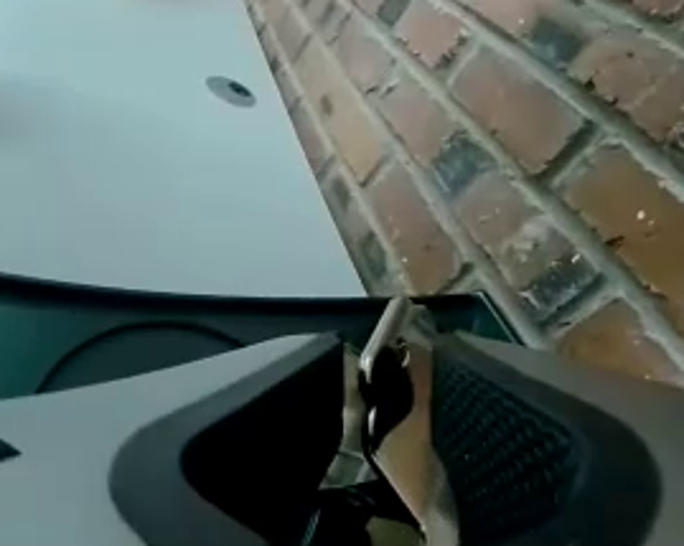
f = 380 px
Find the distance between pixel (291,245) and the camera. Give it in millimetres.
298mm
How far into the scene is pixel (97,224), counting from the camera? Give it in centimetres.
22.0cm
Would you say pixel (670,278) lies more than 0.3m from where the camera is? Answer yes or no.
no
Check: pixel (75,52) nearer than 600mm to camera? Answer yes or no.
yes
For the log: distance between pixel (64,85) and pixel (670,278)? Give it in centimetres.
43.5cm
